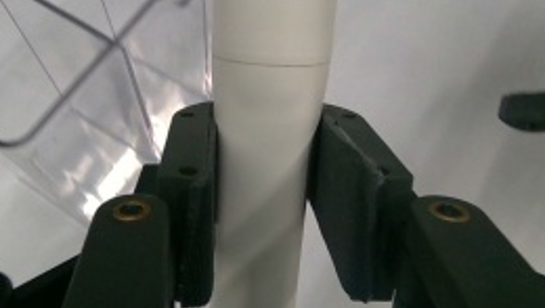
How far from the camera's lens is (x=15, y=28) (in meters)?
0.201

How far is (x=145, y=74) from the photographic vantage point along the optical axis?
0.509ft

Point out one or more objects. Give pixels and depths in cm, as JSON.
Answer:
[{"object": "box", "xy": [49, 45], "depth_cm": 22.4}, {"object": "small white tube", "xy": [271, 147], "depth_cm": 9.9}]

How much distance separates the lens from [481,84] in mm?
261

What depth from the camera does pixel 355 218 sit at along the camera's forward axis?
0.086 meters

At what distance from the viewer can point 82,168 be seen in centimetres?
15.6

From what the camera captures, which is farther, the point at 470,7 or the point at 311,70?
the point at 470,7

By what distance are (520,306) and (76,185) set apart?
144mm

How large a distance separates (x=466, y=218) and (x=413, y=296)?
0.015 metres

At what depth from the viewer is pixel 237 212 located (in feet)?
0.342

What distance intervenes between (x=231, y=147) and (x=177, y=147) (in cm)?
1.4

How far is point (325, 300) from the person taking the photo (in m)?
0.205

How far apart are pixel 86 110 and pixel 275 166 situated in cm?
6.8

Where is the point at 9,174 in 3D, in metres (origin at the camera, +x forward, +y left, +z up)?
(0.211, 0.128, -0.010)

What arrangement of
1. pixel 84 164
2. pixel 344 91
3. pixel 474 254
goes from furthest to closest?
1. pixel 344 91
2. pixel 84 164
3. pixel 474 254

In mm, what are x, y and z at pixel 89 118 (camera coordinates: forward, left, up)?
(138, 58, 11)

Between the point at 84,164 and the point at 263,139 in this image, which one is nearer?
the point at 263,139

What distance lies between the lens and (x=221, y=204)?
106 mm
